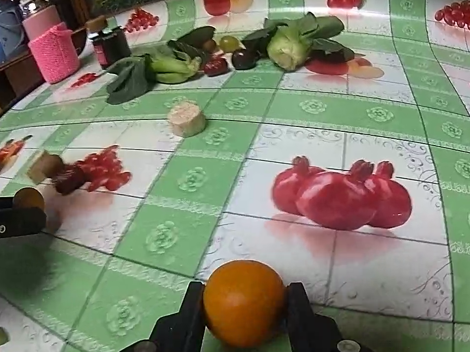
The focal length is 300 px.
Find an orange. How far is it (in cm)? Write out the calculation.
Location: (243, 301)
Endpoints: (203, 302), (284, 305)
Apparent size = sqrt((284 - 203)^2 + (305 - 302)^2) = 81 px
Real size: about 2.8 cm
Depth = focal length * real size / apparent size = 300 * 2.8 / 81 = 10.4 cm
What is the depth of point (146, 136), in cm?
25.5
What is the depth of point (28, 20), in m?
0.355
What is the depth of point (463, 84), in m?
0.266
